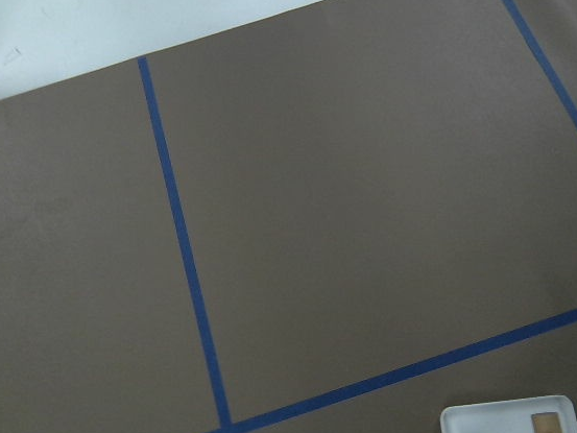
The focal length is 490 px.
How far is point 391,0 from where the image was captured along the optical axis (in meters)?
0.529

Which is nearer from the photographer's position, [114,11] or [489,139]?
[489,139]

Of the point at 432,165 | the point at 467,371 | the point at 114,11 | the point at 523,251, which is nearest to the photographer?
the point at 467,371

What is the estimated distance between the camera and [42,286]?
46.3 centimetres

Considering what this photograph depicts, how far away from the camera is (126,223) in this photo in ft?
1.559

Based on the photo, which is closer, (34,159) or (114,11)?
(34,159)

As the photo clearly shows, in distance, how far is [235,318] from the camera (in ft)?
1.430

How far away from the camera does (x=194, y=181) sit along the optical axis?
48.2cm

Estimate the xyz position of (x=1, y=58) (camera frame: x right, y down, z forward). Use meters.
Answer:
(-0.394, -0.217, 0.677)

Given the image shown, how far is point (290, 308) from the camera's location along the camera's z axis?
43.4 cm

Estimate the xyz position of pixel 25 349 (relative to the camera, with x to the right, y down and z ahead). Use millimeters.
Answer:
(-237, 120, 446)

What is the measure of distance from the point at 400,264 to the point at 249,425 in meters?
0.189

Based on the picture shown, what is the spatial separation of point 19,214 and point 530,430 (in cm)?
50.3

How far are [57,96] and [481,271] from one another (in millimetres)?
467

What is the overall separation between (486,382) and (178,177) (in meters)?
0.337

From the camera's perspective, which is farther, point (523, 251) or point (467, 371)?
point (523, 251)

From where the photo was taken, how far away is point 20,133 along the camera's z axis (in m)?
0.520

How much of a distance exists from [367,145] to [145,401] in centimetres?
30.9

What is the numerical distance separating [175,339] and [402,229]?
22.8cm

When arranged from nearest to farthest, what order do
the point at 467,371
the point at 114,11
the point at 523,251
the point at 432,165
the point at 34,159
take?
the point at 467,371 → the point at 523,251 → the point at 432,165 → the point at 34,159 → the point at 114,11

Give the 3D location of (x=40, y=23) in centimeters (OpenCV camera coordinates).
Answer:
(-34.9, -27.2, 69.3)

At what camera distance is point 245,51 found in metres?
0.525

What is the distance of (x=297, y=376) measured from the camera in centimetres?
41.5
